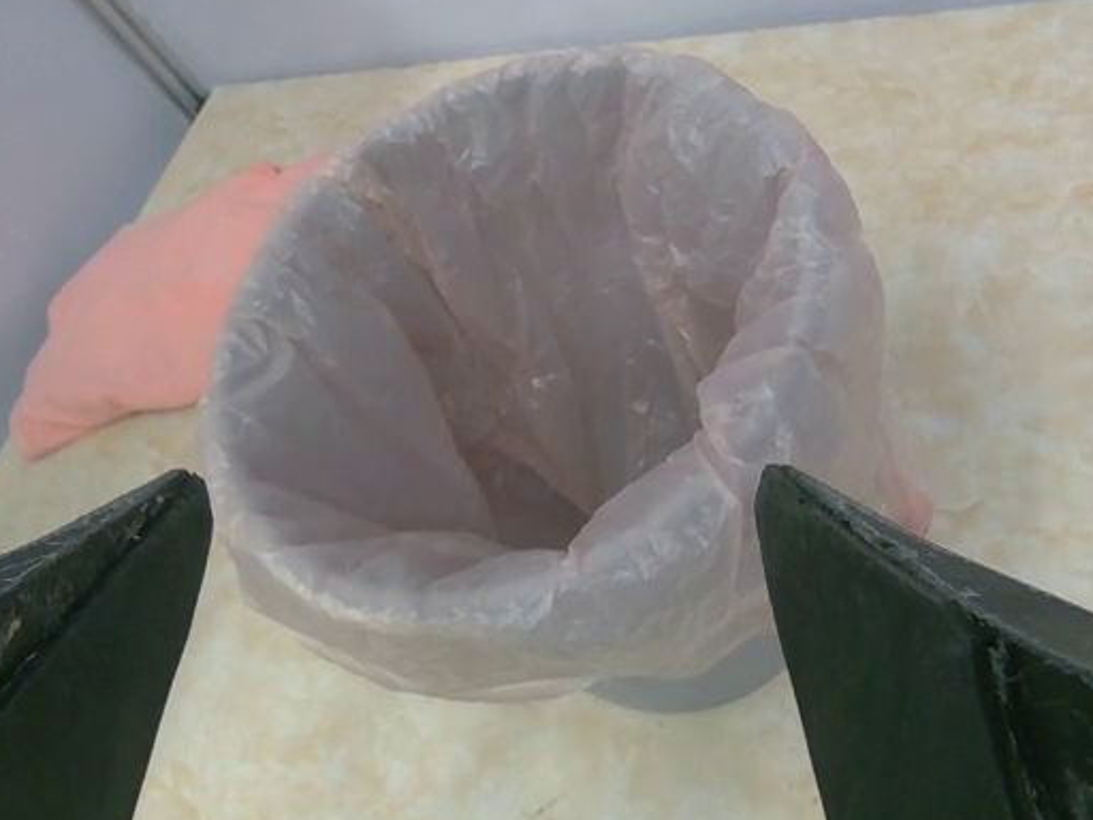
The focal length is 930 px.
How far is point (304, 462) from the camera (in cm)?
37.3
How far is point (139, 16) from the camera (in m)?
1.003
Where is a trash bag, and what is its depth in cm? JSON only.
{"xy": [553, 327], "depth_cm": 49.5}
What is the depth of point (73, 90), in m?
0.970
